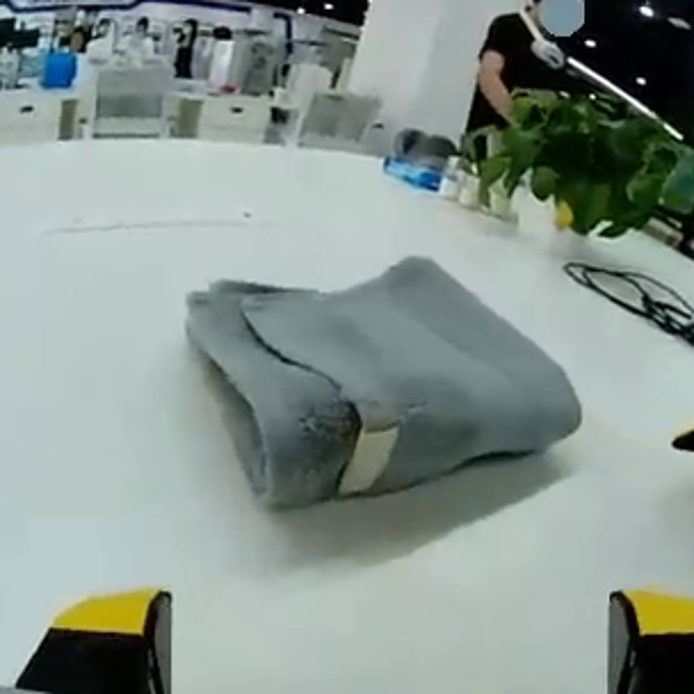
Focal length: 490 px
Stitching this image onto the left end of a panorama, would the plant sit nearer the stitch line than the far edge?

Yes.

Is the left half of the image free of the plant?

Yes.

